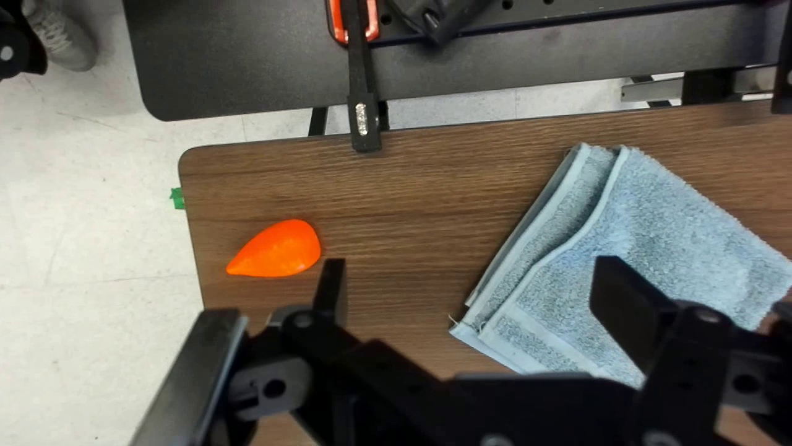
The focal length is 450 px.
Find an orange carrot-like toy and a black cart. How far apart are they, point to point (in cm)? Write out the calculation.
Orange carrot-like toy: at (278, 249), depth: about 33.7 cm
Black cart: at (247, 67), depth: about 34.8 cm
Gap in the image plane: about 14.1 cm
Depth gap = 34.8 - 33.7 = 1.1 cm
Total distance = sqrt(gap in the image plane^2 + depth gap^2) = sqrt(14.1^2 + 1.1^2) = 14.1 cm
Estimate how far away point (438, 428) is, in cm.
7.2
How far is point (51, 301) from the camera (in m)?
1.263
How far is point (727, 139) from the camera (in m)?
0.318
